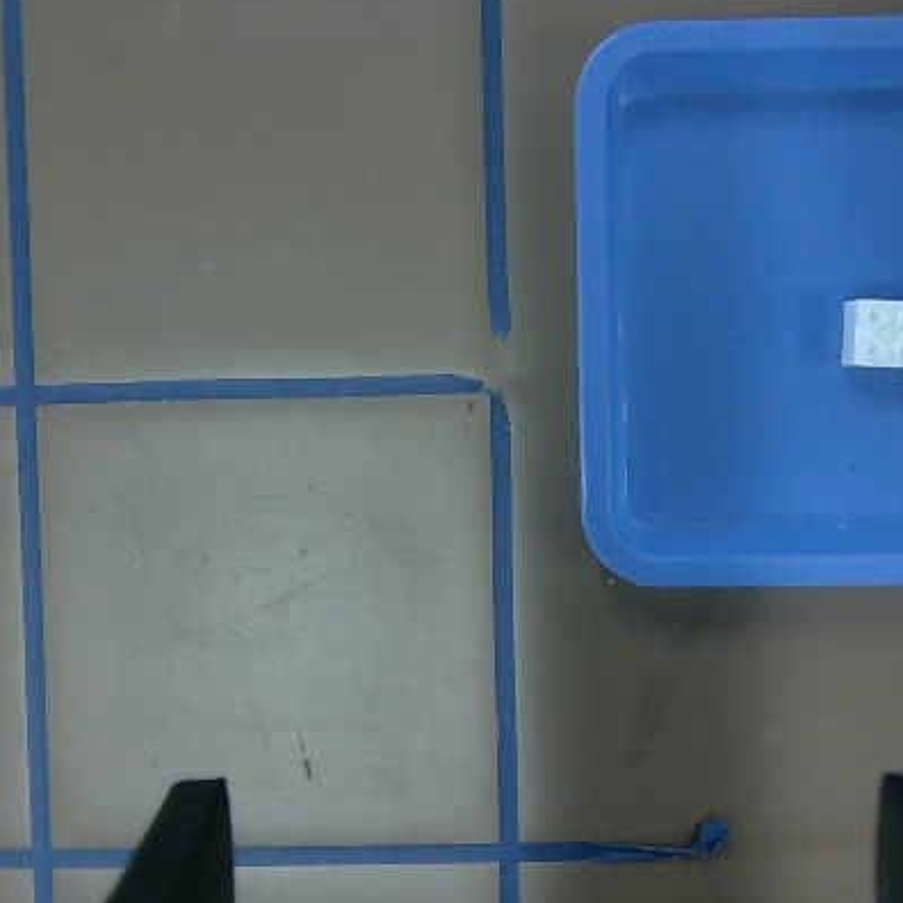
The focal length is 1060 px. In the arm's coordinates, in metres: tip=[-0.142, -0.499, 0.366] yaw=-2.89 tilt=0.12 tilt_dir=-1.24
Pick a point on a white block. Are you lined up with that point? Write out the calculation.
White block: at (879, 329)
Going straight down, the gripper lands at: (516, 528)
Gap right in the image ~ 0.174 m
Gap up in the image ~ 0.096 m
Image right, in the arm's axes = (cos(yaw), sin(yaw)) = (cos(-2.89), sin(-2.89)) = (-0.969, -0.249)
Image up, in the arm's axes = (-sin(yaw), cos(yaw)) = (0.249, -0.969)
Move = gap right * image right + gap up * image up = 0.174 * (-0.969, -0.249) + 0.096 * (0.249, -0.969) = (-0.145, -0.136) m
Target = tip + move = (-0.142, -0.499) + (-0.145, -0.136) = (-0.287, -0.635) m
Distance to move = sqrt((-0.145)**2 + (-0.136)**2) = 0.199 m
Lined up (within 0.02 m)? 0.199 >= 0.02, so no
